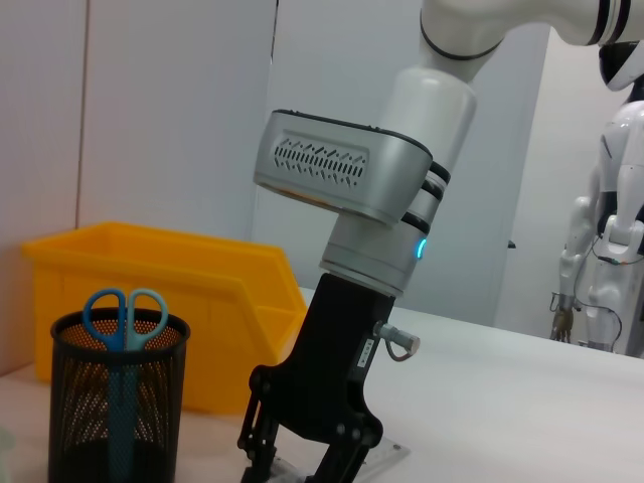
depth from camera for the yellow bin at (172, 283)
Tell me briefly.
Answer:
The estimated depth of the yellow bin at (172, 283) from the camera is 0.474 meters.
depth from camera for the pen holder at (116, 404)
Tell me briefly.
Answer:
The estimated depth of the pen holder at (116, 404) from the camera is 0.355 meters.
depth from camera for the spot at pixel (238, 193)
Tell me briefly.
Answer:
The estimated depth of the spot at pixel (238, 193) from the camera is 0.900 meters.
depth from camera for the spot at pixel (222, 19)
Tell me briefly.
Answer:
The estimated depth of the spot at pixel (222, 19) from the camera is 0.758 meters.
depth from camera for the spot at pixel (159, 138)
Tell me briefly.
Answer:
The estimated depth of the spot at pixel (159, 138) from the camera is 0.680 meters.
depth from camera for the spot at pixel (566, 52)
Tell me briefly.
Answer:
The estimated depth of the spot at pixel (566, 52) from the camera is 2.390 meters.
